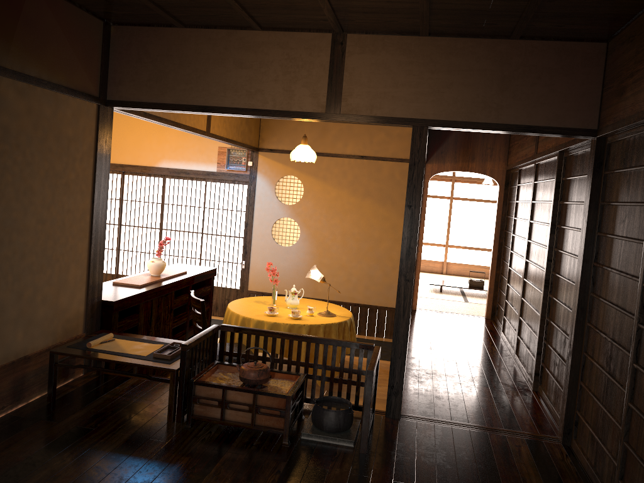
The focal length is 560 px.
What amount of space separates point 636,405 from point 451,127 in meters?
1.93

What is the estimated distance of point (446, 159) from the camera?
7491 millimetres

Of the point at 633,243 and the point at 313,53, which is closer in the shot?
the point at 633,243

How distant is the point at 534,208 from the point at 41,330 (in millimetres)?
4372

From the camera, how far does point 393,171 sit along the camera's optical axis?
7.62m

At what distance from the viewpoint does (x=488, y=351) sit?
5799 mm

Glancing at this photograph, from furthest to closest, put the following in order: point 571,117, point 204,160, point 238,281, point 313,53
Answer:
point 238,281 > point 204,160 > point 313,53 > point 571,117

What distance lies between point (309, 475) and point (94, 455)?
116 cm

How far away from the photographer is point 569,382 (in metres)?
3.62

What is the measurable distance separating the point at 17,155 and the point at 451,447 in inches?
125

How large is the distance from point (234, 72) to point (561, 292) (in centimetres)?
296

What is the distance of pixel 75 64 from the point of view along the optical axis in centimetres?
375

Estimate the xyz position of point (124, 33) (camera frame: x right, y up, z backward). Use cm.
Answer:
(-144, 140, -408)

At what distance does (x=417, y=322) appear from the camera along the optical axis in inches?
272

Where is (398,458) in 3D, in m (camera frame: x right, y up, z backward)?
(0.45, -1.36, -3.25)

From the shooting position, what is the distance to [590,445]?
130 inches

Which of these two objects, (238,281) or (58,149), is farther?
(238,281)

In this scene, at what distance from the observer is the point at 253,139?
7677 millimetres

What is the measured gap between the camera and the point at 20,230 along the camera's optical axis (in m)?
3.38

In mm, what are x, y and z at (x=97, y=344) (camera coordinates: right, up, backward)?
(-1534, -814, -3814)

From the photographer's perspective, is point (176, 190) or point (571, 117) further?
point (176, 190)

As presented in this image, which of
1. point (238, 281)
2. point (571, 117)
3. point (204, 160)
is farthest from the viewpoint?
point (238, 281)

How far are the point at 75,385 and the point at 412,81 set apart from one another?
315 cm
